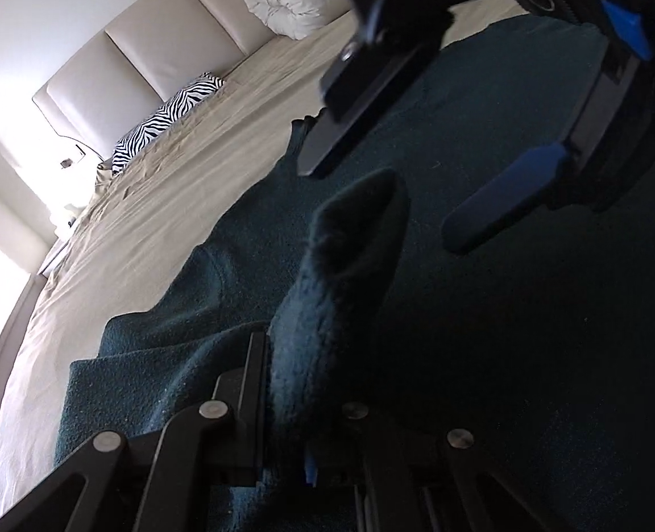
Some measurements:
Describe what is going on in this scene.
Black gripper jaws are holding up a pinched fold of a dark teal garment that lies on a bed with a beige cover. Another gripper with blue-tipped fingers reaches in from the upper right. A padded headboard and pillows are visible in the background.
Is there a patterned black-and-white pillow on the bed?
Yes, a black-and-white patterned pillow is near the head of the bed.
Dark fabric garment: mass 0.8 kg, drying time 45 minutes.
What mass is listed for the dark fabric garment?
The listed mass of the garment is 0.8 kg.
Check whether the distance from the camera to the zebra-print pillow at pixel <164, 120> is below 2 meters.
yep
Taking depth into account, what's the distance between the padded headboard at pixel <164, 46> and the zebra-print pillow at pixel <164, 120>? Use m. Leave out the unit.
0.424
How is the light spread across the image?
Bright on the left, dark on the right
